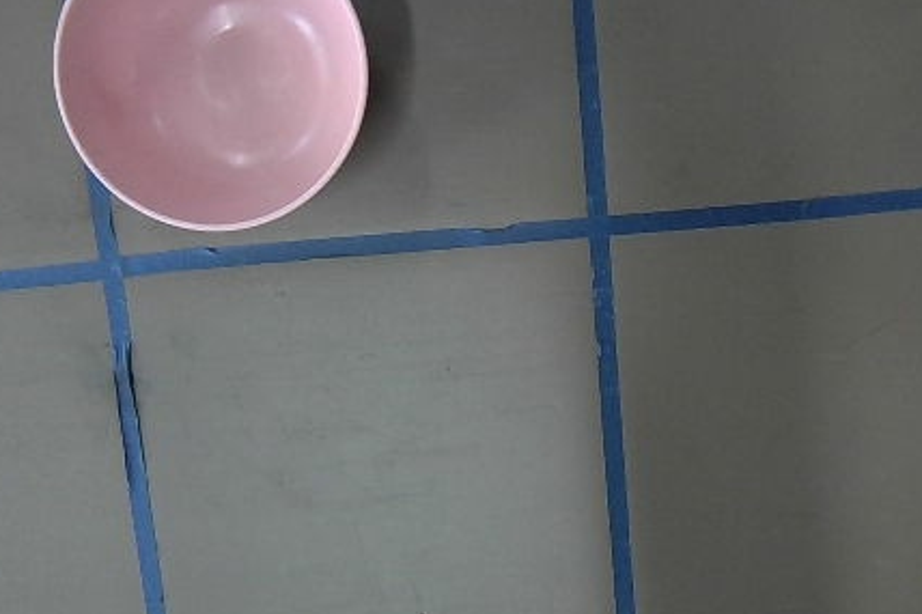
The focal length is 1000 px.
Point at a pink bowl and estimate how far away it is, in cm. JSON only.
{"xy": [210, 48], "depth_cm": 47.0}
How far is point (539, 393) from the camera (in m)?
0.49
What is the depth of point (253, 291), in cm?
49.3
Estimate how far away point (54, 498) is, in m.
0.51
